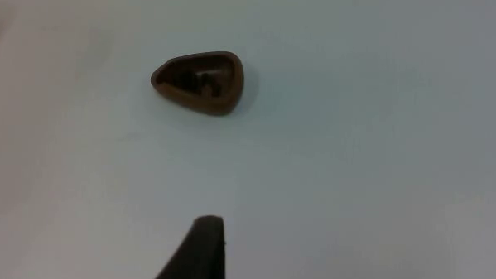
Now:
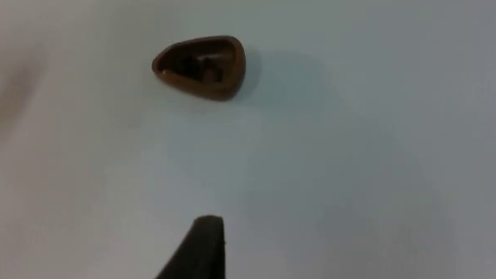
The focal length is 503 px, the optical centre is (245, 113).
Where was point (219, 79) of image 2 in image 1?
[217, 94]
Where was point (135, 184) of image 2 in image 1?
[128, 194]
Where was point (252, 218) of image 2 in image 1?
[246, 232]
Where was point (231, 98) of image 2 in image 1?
[228, 114]
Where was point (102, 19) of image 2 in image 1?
[103, 34]
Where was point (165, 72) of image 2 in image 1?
[163, 85]
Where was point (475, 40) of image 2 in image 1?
[470, 67]
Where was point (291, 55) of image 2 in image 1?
[288, 74]
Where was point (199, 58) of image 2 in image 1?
[198, 73]
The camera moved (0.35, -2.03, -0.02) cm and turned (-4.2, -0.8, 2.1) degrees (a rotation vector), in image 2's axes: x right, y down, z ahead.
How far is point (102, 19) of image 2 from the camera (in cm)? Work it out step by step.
Match in image 1: (103, 34)
Lens distortion: small
Corrected for the turn = (103, 34) rotated by (4.2, 0.8, -2.1) degrees = (105, 1)
Disparity in y = 1 − 19 = -18 px
Pixels from centre = 1 − 113 = -112 px
Depth = (focal length × move down − pixels from centre × move ahead) ÷ disparity = (503 × (-2.03) − (-112) × (-0.02)) ÷ (-18) = (-1021.09 − 2.24) ÷ (-18) = -1023.33 ÷ (-18) = 56.9 cm
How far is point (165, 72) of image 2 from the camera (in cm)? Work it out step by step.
Match in image 1: (163, 85)
Lens distortion: small
Corrected for the turn = (163, 85) rotated by (4.2, 0.8, -2.1) degrees = (168, 51)
Disparity in y = 51 − 72 = -21 px
Pixels from centre = 51 − 113 = -62 px
Depth = (focal length × move down − pixels from centre × move ahead) ÷ disparity = (503 × (-2.03) − (-62) × (-0.02)) ÷ (-21) = (-1021.09 − 1.24) ÷ (-21) = -1022.33 ÷ (-21) = 48.7 cm
